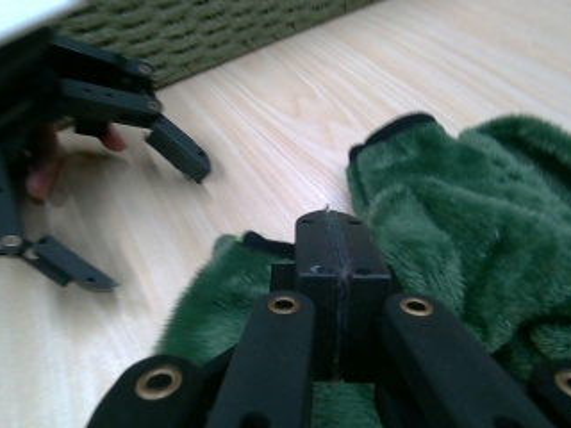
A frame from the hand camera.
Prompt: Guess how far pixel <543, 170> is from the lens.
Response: 18.7 cm

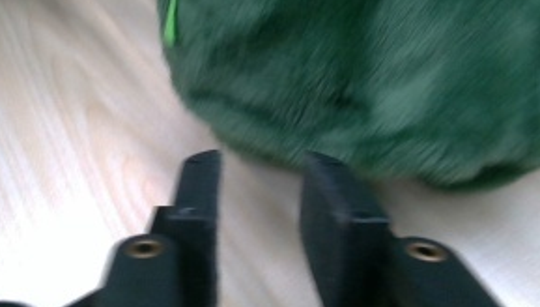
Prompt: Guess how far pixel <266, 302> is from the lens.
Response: 13.9 cm

